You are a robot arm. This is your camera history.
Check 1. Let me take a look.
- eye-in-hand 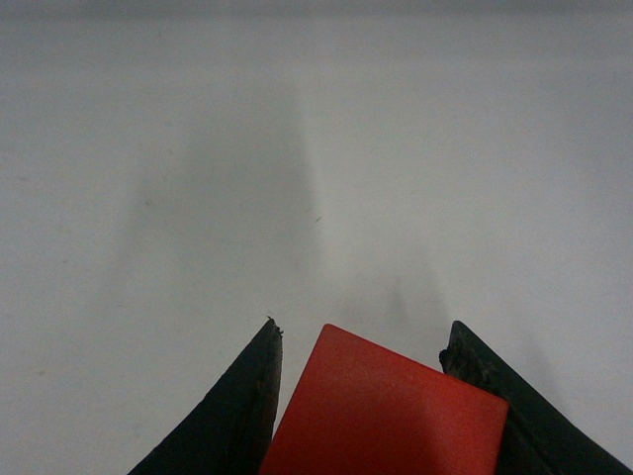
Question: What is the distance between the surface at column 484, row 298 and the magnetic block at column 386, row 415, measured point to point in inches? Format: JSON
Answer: {"answer_in": 3.5}

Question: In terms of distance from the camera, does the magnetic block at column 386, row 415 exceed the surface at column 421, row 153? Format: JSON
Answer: {"answer": false}

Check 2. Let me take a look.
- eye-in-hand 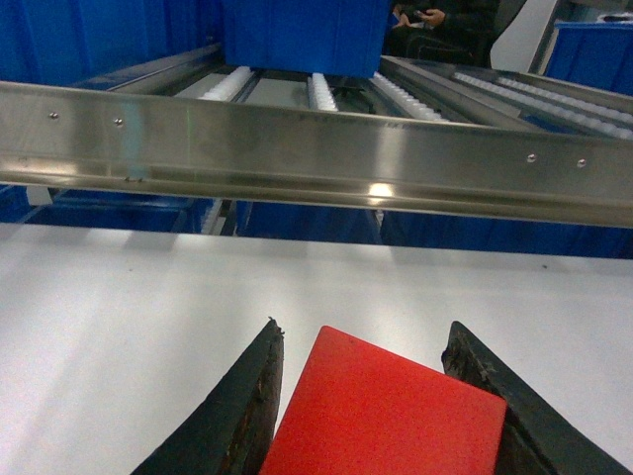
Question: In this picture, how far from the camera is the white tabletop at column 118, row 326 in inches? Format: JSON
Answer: {"answer_in": 14.8}

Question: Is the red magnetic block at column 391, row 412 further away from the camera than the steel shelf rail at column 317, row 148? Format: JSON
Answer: {"answer": false}

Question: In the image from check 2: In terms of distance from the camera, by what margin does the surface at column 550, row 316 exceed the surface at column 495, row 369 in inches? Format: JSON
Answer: {"answer_in": 14.8}

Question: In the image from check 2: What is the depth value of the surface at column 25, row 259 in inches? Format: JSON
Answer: {"answer_in": 16.9}

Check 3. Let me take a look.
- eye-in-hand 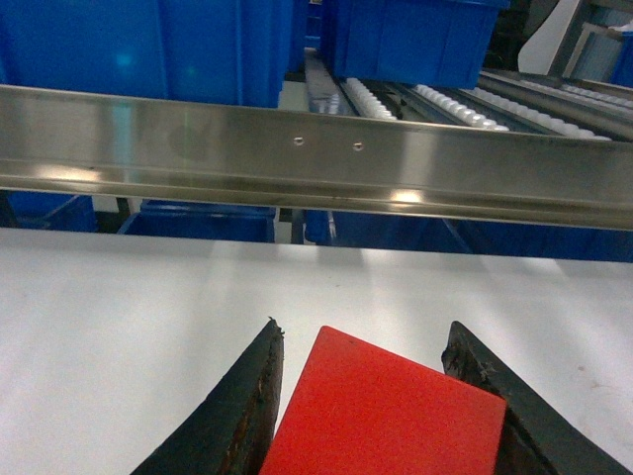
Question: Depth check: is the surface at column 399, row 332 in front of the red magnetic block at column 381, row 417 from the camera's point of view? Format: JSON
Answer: {"answer": false}

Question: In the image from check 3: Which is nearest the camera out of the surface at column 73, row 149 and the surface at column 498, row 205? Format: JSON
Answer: {"answer": "surface at column 73, row 149"}

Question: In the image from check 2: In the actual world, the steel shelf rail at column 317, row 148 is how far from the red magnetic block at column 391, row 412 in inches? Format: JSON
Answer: {"answer_in": 13.7}

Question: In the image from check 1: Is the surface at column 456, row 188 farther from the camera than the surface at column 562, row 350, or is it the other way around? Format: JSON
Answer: {"answer": "surface at column 456, row 188"}

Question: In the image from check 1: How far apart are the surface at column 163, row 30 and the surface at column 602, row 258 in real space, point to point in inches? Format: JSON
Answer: {"answer_in": 9.1}

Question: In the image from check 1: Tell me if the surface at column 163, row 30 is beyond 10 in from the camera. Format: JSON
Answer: {"answer": false}

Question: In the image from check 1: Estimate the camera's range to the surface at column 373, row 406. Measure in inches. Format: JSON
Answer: {"answer_in": 2.7}

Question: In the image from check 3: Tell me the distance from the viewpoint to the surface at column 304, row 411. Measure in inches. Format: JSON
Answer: {"answer_in": 2.7}

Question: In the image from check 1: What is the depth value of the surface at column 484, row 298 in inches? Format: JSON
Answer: {"answer_in": 5.6}

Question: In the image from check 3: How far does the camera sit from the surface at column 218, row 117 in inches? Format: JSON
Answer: {"answer_in": 14.2}

